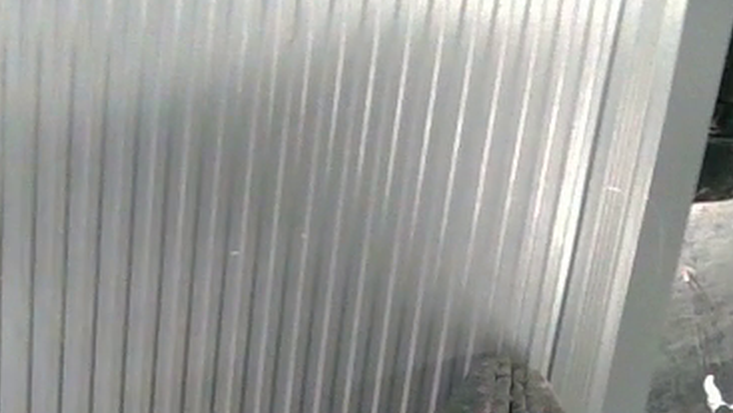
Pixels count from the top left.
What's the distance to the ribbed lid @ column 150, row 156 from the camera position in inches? 5.9 in
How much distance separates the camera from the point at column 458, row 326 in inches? 6.1 in
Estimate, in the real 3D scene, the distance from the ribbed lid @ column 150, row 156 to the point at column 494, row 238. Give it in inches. 2.3 in
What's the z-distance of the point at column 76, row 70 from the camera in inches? 5.8 in
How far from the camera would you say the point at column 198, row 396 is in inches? 6.2 in
